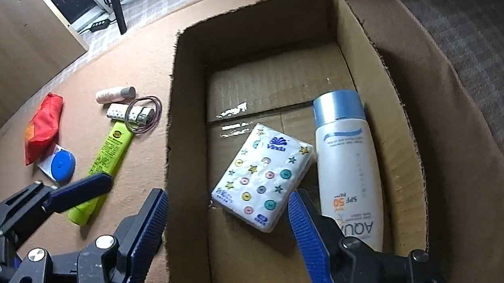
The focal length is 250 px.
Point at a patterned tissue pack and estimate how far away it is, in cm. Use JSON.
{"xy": [263, 180], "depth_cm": 18.1}
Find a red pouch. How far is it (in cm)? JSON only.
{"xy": [42, 128], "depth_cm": 34.9}
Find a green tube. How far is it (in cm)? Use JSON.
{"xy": [108, 164], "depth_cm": 28.2}
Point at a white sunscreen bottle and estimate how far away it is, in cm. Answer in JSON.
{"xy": [347, 164], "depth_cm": 16.2}
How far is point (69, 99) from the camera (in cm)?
41.2
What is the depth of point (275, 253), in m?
0.18
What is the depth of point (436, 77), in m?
0.18
